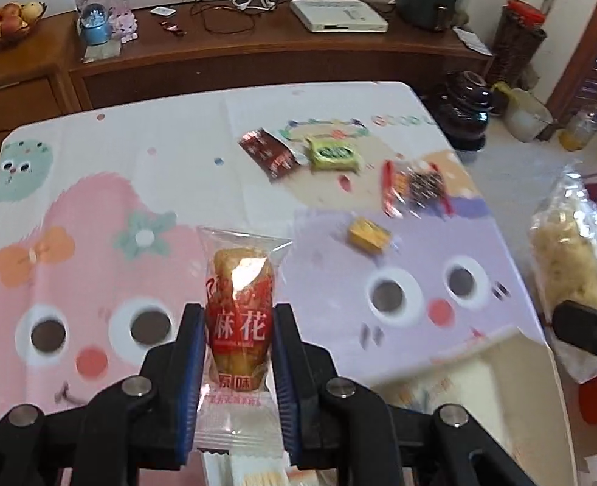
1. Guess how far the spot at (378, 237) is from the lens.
407 mm.
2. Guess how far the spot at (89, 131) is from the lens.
451 mm.
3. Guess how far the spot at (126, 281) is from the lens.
358 mm.
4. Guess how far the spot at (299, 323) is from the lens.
365 mm.
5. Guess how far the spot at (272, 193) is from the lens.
439 mm.
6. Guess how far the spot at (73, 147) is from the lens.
434 mm.
